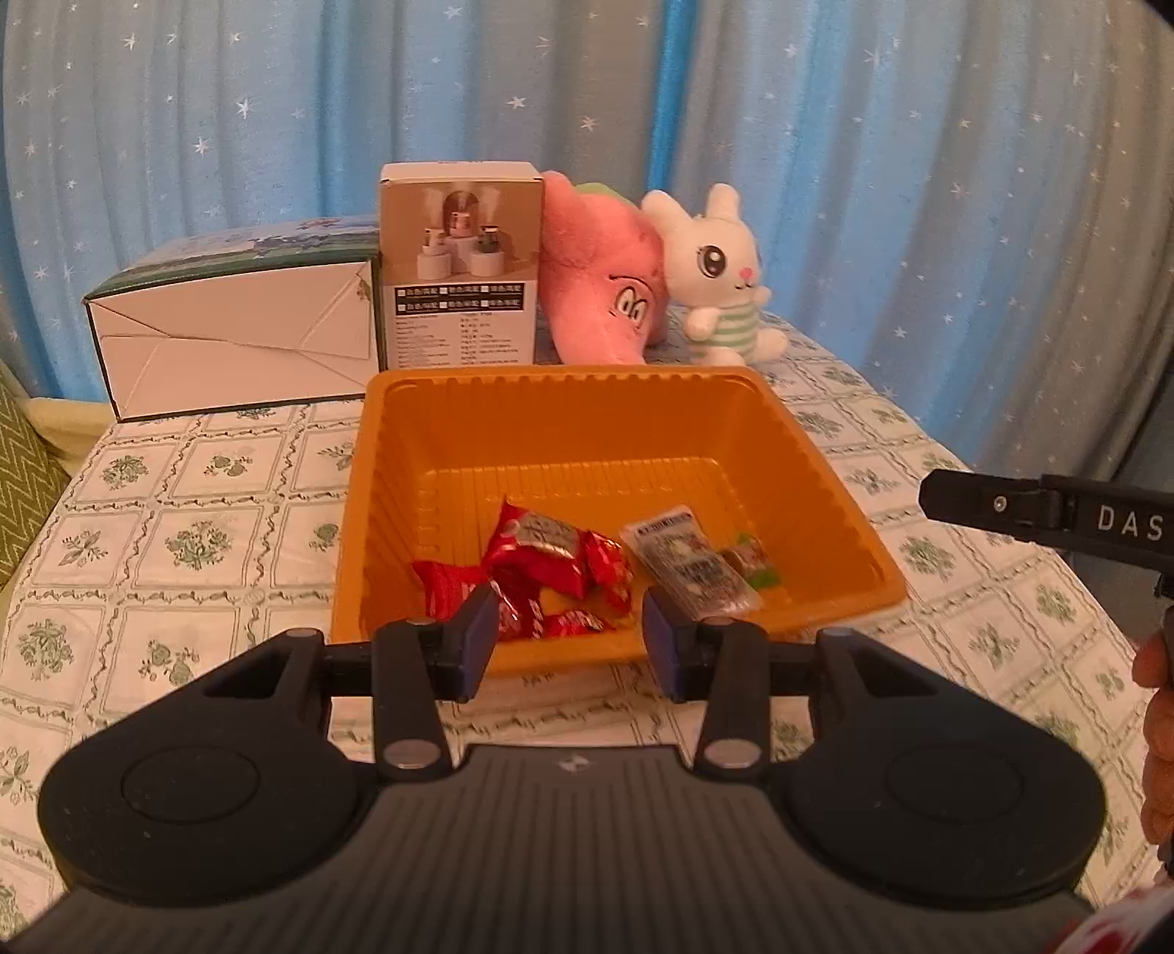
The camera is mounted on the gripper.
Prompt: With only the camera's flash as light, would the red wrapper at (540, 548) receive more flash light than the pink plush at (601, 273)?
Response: yes

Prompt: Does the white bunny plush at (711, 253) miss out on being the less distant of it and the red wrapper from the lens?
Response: yes

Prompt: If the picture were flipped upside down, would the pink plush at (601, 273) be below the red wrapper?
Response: yes

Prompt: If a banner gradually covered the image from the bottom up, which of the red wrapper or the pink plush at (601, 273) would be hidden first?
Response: the red wrapper

